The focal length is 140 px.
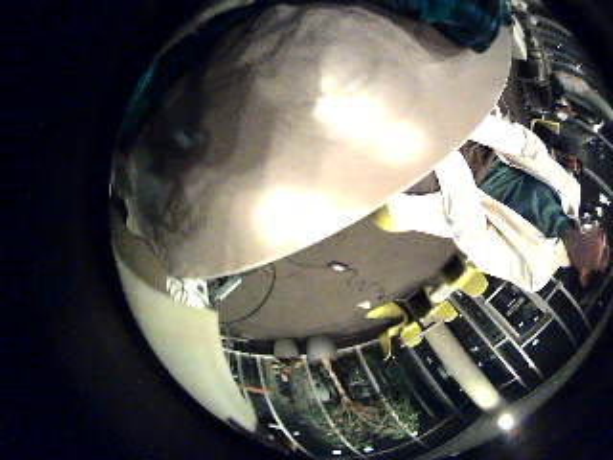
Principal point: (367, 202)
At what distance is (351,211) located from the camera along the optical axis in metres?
0.090

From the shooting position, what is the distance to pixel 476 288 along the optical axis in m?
1.900

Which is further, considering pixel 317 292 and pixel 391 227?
pixel 317 292

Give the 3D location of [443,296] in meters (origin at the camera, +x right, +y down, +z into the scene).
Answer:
(1.698, 2.107, 2.643)

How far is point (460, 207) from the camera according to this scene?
1.127ft

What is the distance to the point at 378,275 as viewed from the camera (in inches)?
58.32

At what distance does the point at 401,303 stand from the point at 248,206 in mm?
2926

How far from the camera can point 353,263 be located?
123.8 cm

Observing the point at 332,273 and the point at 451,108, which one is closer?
the point at 451,108

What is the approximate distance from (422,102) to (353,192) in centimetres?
7.4

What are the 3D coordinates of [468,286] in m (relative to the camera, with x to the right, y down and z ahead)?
(1.800, 1.507, 2.008)

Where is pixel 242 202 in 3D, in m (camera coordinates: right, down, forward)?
(-0.069, 0.000, 0.063)

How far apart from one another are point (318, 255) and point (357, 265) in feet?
1.306

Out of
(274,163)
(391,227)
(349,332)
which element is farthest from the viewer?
(349,332)

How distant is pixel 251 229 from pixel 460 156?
0.428m

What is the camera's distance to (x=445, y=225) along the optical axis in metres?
0.446

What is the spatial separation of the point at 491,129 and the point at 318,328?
281.5 cm

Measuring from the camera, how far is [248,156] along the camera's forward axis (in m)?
0.055

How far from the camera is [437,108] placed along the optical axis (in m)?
0.083

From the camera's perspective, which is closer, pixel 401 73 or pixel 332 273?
pixel 401 73

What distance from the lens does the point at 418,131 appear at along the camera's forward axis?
8.7cm

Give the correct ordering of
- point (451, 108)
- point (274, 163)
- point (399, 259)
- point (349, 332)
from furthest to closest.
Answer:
point (349, 332) → point (399, 259) → point (451, 108) → point (274, 163)

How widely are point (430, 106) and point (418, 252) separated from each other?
5.638 feet
